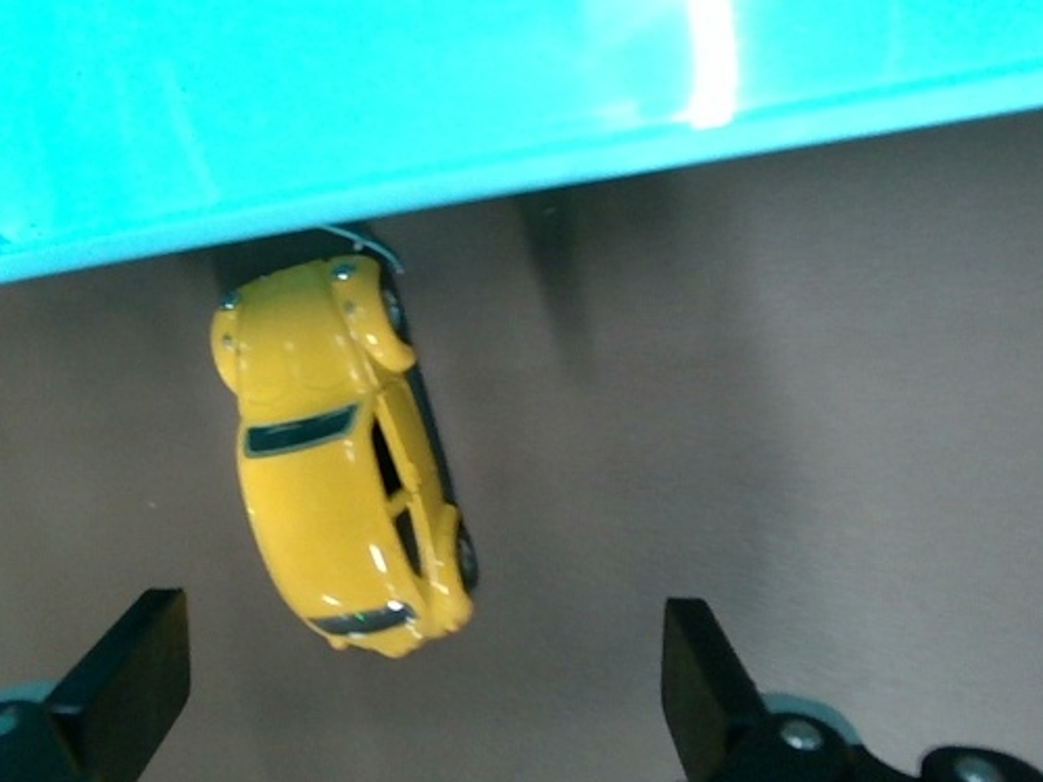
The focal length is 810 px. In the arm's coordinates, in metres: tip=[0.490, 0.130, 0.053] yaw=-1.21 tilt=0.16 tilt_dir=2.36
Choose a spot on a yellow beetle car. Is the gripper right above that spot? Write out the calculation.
Yellow beetle car: pixel (361, 536)
Going straight down, the gripper lands at: (467, 541)
Error right in the picture ≈ -0.022 m
Error up in the picture ≈ 0.009 m
Picture right, in the arm's axes = (cos(yaw), sin(yaw)) = (cos(-1.21), sin(-1.21)) = (0.353, -0.936)
Picture up, in the arm's axes = (-sin(yaw), cos(yaw)) = (0.936, 0.353)
Move = error right · picture right + error up · picture up = -0.022 · (0.353, -0.936) + 0.009 · (0.936, 0.353) = (0.001, 0.024) m
Goal = tip + move = (0.490, 0.130) + (0.001, 0.024) = (0.491, 0.154) m
Distance to move = √(0.001² + 0.024²) = 0.024 m
Lined up (within 0.02 m)? 0.024 ≥ 0.02, so no
